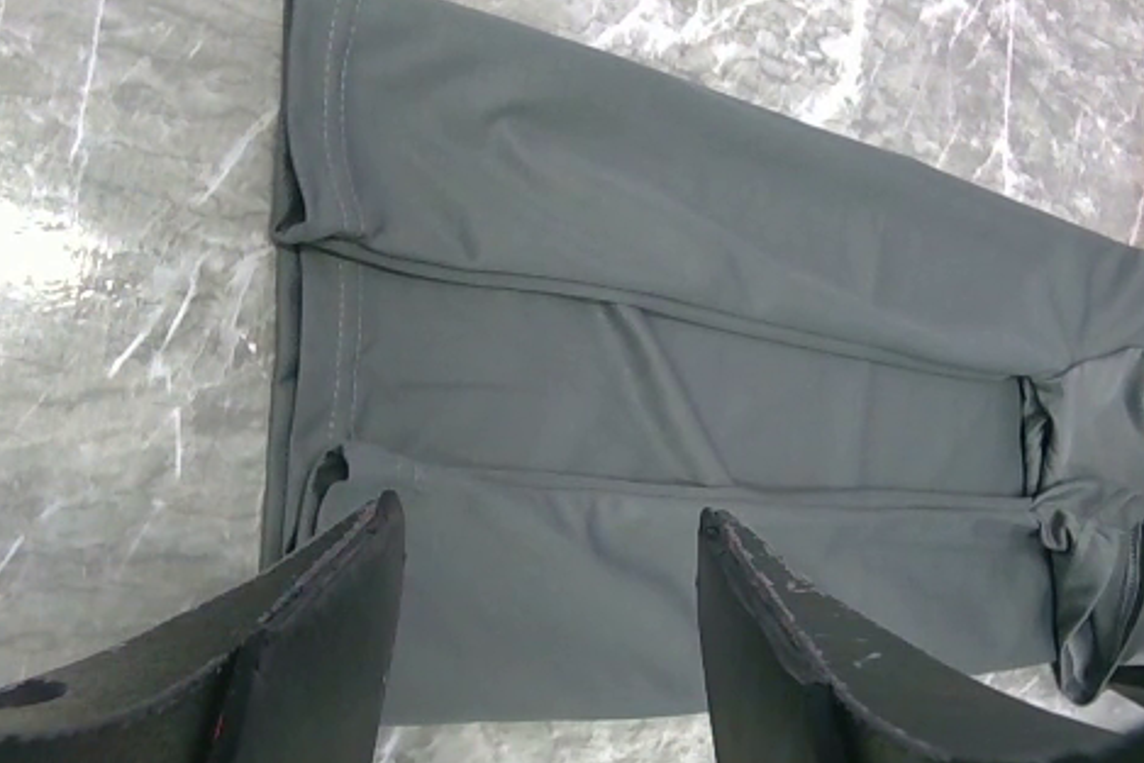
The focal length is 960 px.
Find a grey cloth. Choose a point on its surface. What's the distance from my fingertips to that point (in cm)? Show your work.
Where the fingertips would meet: at (548, 527), depth ≈ 14.9 cm
Grey cloth: at (598, 298), depth ≈ 34.0 cm
Forward = object depth − fingertip depth = 34.0 − 14.9 = 19.1 cm
Right of the fingertips ≈ 1.0 cm
Down from the fingertips ≈ -5.8 cm
Total distance = √(forward² + right² + down²) = √(19.1² + 1.0² + (-5.8)²) = 20.0 cm
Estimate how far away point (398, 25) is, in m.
0.29
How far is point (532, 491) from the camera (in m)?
0.33
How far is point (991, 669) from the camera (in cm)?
47.5
